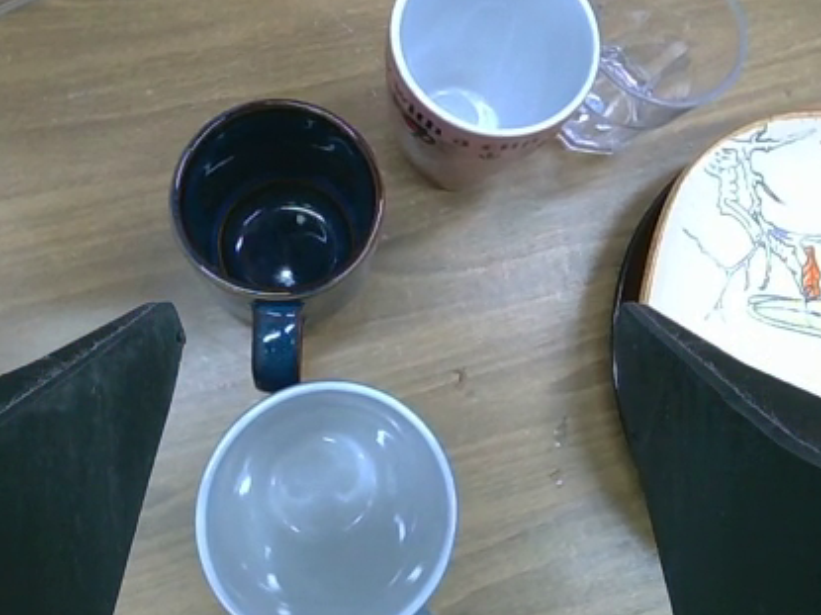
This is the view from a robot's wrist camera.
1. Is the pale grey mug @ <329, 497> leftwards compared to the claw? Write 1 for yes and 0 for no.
1
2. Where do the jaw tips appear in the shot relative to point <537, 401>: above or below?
above
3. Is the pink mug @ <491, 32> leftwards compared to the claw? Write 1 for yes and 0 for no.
0
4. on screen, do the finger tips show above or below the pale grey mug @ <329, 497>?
above
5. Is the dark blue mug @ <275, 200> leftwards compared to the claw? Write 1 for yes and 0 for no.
1
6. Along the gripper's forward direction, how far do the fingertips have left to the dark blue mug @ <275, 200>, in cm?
11.5 centimeters
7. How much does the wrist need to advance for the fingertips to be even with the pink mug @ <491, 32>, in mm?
161 millimeters
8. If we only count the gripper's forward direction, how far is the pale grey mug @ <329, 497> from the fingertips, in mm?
22 millimeters
